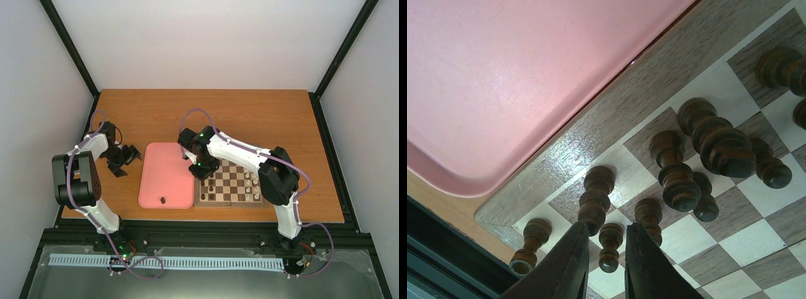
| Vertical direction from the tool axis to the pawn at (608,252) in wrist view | Down |
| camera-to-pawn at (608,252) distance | 14 cm |
